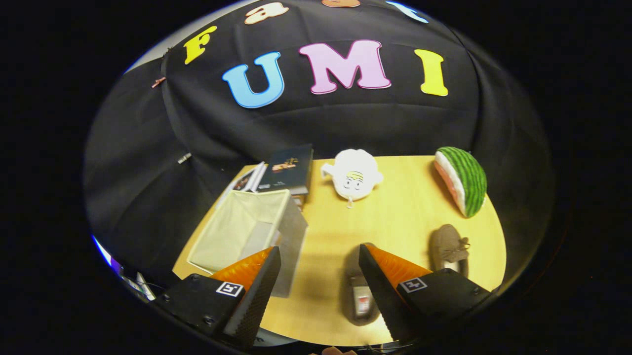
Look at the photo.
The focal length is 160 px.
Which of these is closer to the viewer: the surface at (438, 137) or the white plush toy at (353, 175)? The white plush toy at (353, 175).
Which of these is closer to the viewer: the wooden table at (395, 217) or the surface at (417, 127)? The wooden table at (395, 217).
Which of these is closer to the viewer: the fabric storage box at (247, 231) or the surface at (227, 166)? The fabric storage box at (247, 231).
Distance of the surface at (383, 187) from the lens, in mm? 516 mm.
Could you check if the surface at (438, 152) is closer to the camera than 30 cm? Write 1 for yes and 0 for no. 0
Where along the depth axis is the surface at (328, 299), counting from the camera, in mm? 271 mm.
